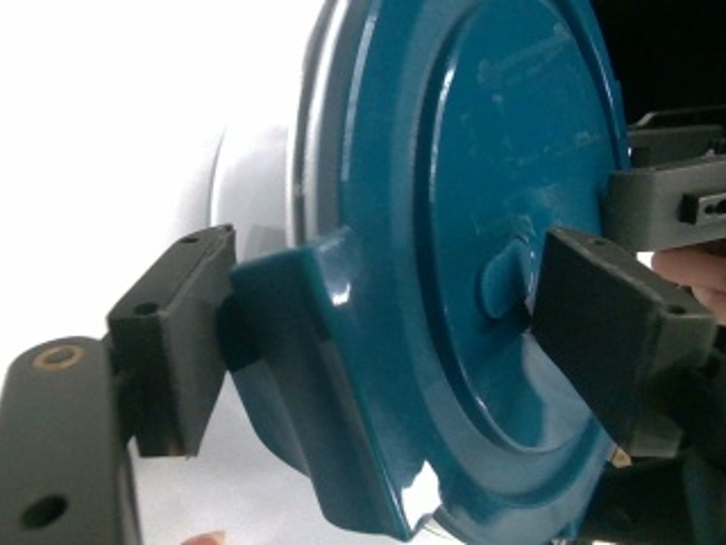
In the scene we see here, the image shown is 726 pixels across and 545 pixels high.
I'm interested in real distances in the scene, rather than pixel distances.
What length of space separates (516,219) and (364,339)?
2.00 inches

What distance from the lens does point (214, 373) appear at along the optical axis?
0.280ft

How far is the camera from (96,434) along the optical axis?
5.5 cm

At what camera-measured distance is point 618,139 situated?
173 millimetres

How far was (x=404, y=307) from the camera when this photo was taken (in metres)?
0.085

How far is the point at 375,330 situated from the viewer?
0.080m

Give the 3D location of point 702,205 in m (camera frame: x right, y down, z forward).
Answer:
(0.096, -0.019, 0.140)

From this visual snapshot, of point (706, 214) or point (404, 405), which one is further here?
point (706, 214)

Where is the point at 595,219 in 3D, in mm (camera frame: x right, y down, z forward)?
(72, -17, 154)

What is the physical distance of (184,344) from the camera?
2.93 inches

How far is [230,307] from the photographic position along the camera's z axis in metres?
0.090

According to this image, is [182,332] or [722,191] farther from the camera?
[722,191]

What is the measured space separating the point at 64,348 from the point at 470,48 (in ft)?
0.289

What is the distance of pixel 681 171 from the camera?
141 mm

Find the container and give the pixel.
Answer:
(443, 171)

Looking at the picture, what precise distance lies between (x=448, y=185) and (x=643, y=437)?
55 mm

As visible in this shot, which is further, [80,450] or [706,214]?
[706,214]

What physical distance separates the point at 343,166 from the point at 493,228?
1.53 inches
